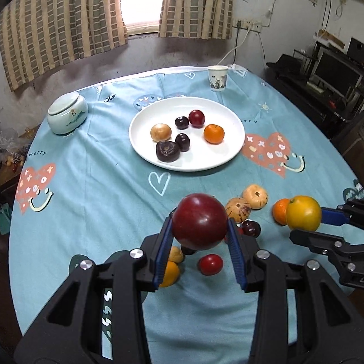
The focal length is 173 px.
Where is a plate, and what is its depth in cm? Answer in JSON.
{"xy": [213, 155], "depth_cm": 35.1}
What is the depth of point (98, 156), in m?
0.328
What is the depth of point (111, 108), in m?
0.437
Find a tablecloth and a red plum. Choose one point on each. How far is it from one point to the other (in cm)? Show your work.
Tablecloth: pixel (93, 202), depth ≈ 27.2 cm
Red plum: pixel (199, 221), depth ≈ 10.1 cm
Difference across the image ≈ 19.6 cm
Depth difference = 27.2 - 10.1 = 17.1 cm
Total distance = sqrt(difference across the image^2 + depth difference^2) = sqrt(19.6^2 + 17.1^2) = 26.0 cm
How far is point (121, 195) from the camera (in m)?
0.287
